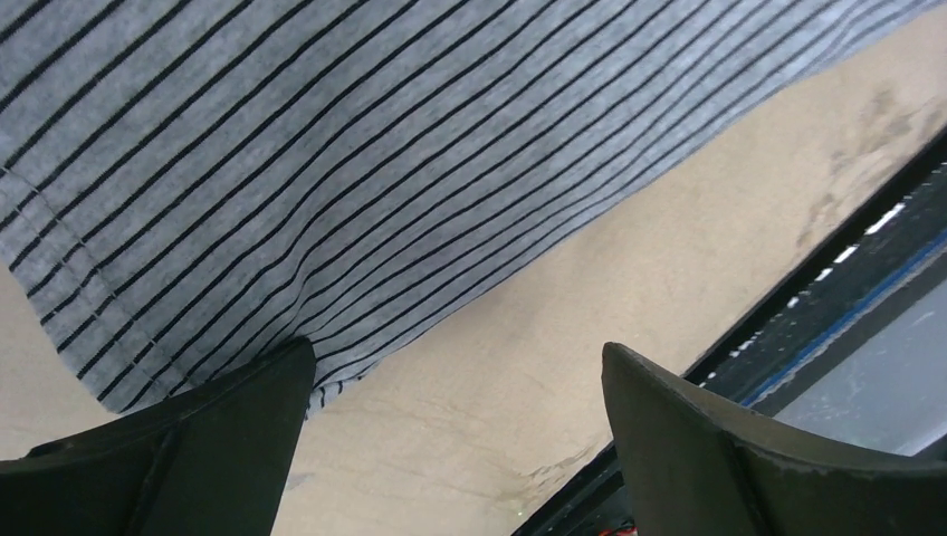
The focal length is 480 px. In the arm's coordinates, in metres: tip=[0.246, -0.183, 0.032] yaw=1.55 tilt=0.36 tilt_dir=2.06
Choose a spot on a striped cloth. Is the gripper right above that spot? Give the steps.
Striped cloth: at (297, 164)
Going straight down, the gripper lands at: (440, 309)
Gap right in the picture ~ -0.034 m
Gap up in the picture ~ 0.059 m
Picture right, in the arm's axes = (cos(yaw), sin(yaw)) = (cos(1.55), sin(1.55)) = (0.021, 1.000)
Picture up, in the arm's axes = (-sin(yaw), cos(yaw)) = (-1.000, 0.021)
Move = gap right * picture right + gap up * picture up = -0.034 * (0.021, 1.000) + 0.059 * (-1.000, 0.021) = (-0.060, -0.033) m
Target = tip + move = (0.246, -0.183) + (-0.060, -0.033) = (0.186, -0.216) m
Length of the move = sqrt((-0.060)**2 + (-0.033)**2) = 0.068 m
Lined up (within 0.02 m)? 0.068 >= 0.02, so no
